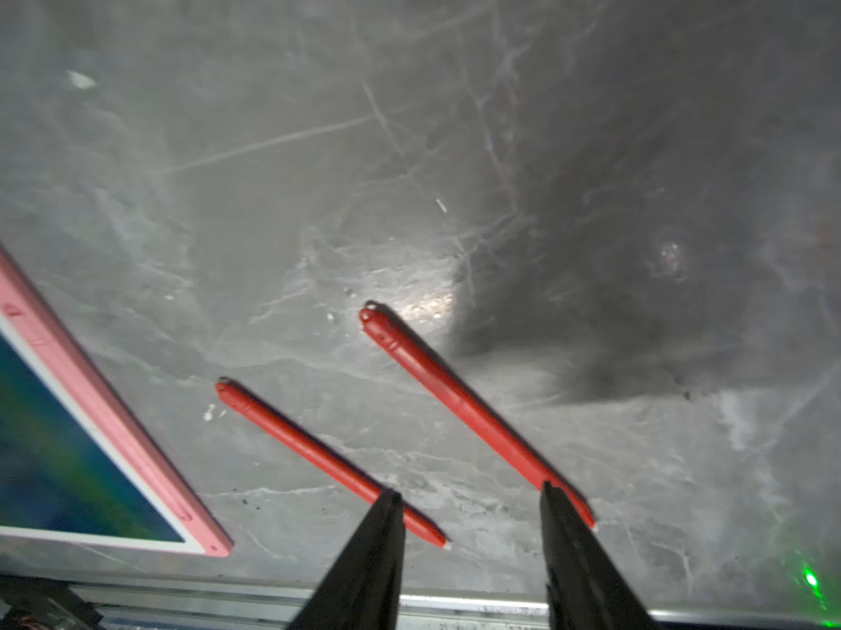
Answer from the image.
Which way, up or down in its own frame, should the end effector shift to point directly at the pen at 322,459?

For pointing at the pen at 322,459, the required vertical shift in the gripper's frame is down.

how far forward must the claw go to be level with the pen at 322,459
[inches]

Along the gripper's pointing direction, the pen at 322,459 lies ahead of the fingertips by 1.6 inches.

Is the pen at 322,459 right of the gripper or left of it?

To reach the pen at 322,459, the hand has to go left.

